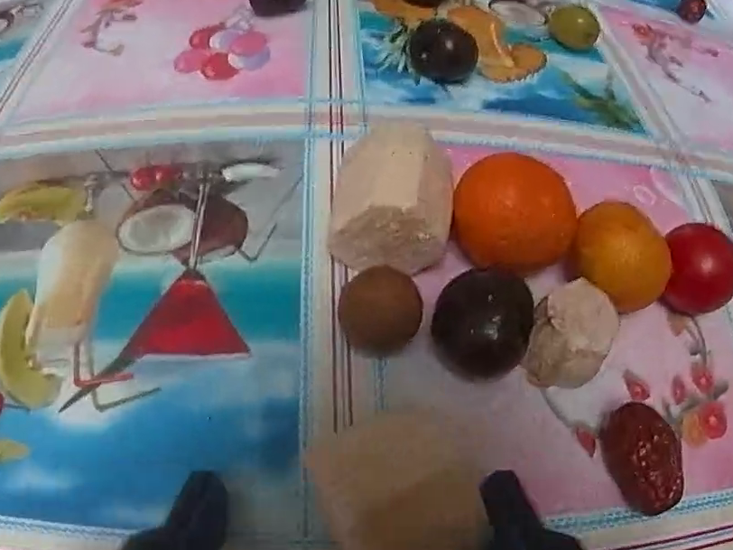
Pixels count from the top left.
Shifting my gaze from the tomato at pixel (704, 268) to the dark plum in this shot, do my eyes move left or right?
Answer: left
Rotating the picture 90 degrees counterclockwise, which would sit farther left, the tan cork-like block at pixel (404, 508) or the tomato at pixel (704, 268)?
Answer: the tomato
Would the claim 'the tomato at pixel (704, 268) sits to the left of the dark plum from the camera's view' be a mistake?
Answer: yes
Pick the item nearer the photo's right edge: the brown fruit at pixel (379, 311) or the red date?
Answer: the red date
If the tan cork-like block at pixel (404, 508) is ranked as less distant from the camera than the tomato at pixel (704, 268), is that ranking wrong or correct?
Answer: correct
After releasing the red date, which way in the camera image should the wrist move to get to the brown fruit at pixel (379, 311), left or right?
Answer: left
